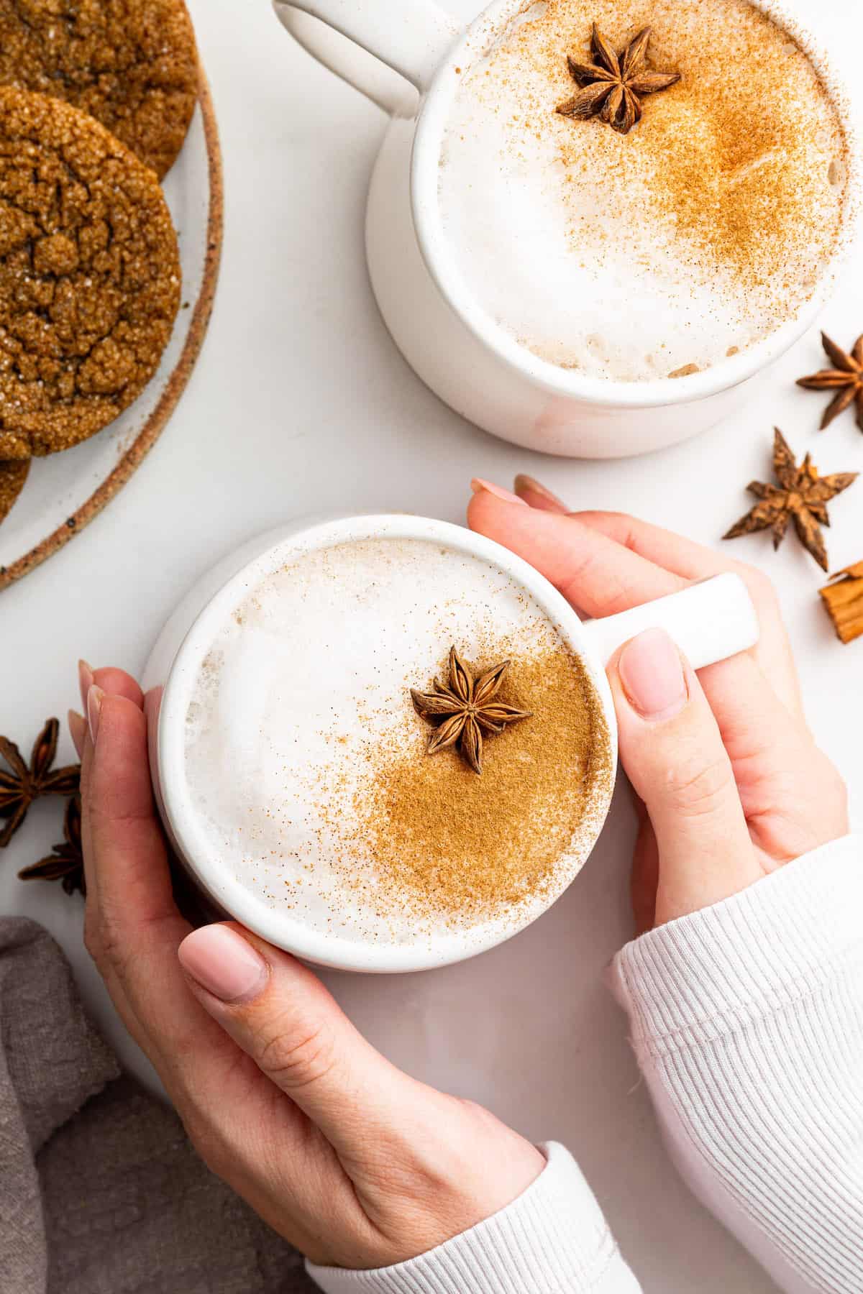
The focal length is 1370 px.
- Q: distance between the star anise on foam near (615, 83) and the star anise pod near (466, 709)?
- Around 129 mm.
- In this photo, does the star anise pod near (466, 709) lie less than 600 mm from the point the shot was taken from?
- Yes.
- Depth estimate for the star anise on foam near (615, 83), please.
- Around 274 mm.
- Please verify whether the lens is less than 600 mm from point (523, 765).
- Yes.
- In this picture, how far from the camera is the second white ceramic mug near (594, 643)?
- Around 288 mm.
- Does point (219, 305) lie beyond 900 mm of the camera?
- No.
